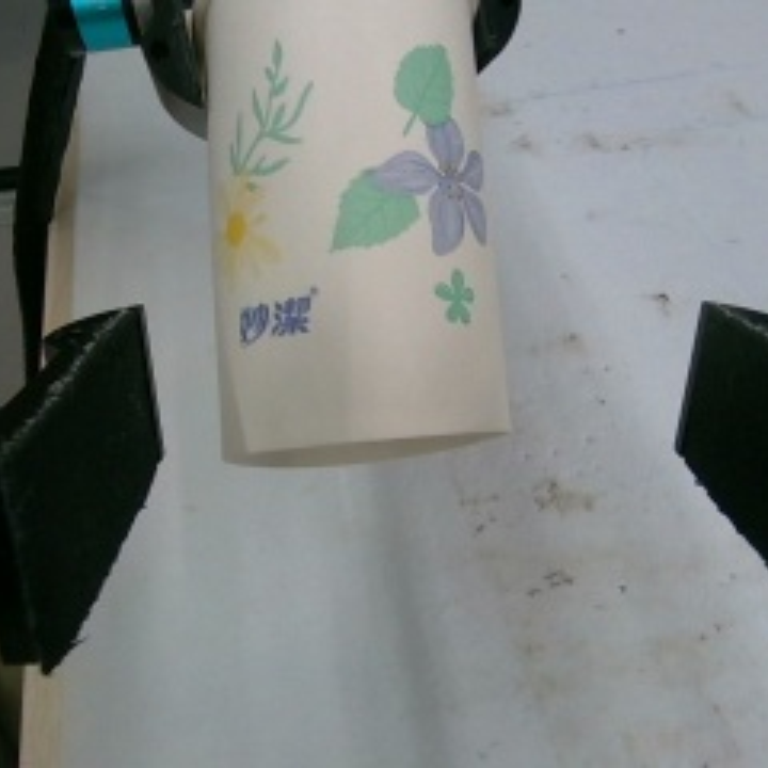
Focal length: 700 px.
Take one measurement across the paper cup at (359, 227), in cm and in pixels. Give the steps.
Physical size ~ 4.4 cm
Edge pixels: (211, 236), (492, 219)
Size in pixels = sqrt((492 - 211)**2 + (236 - 219)**2) = 282 px
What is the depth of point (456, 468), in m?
0.258
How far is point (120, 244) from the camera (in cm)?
34.0
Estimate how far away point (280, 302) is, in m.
0.100
